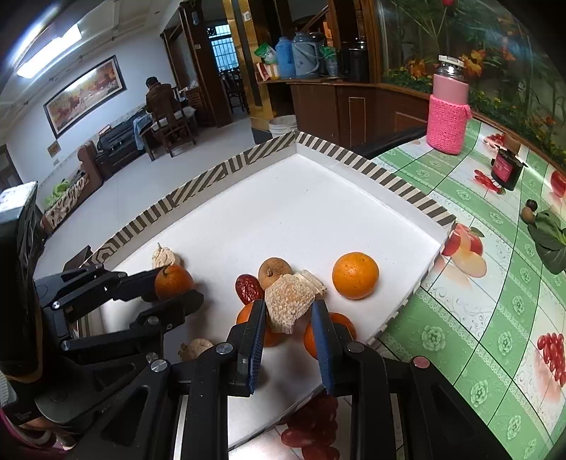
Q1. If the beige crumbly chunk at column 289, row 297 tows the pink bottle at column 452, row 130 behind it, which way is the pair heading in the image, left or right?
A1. left

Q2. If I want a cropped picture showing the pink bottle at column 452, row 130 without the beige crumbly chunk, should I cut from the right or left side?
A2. left

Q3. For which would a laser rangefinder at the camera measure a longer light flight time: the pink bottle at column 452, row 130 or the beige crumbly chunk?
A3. the pink bottle

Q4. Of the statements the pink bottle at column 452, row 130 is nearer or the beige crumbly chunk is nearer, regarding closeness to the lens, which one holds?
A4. the beige crumbly chunk is nearer

